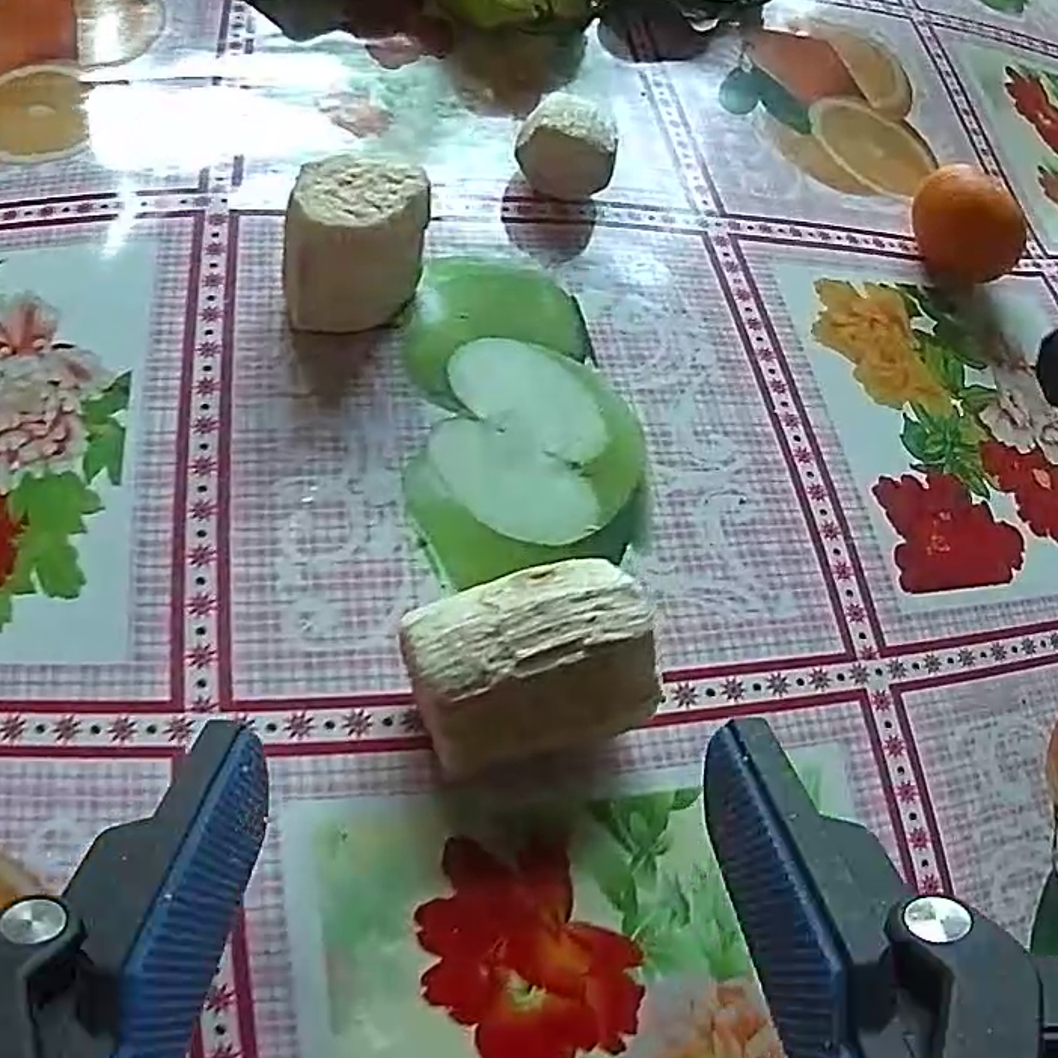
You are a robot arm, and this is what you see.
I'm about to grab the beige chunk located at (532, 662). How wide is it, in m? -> 0.036 m
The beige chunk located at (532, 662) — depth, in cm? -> 13.3 cm
